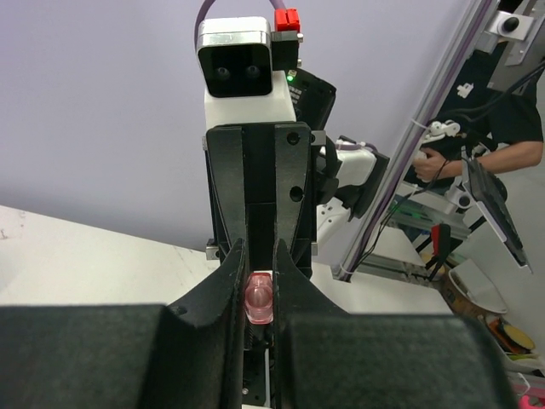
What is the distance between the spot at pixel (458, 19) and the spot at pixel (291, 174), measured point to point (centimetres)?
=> 61.7 cm
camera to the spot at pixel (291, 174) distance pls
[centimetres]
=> 19.2 cm
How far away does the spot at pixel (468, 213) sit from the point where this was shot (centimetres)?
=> 162.7 cm
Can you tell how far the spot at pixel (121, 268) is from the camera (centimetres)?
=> 66.1 cm
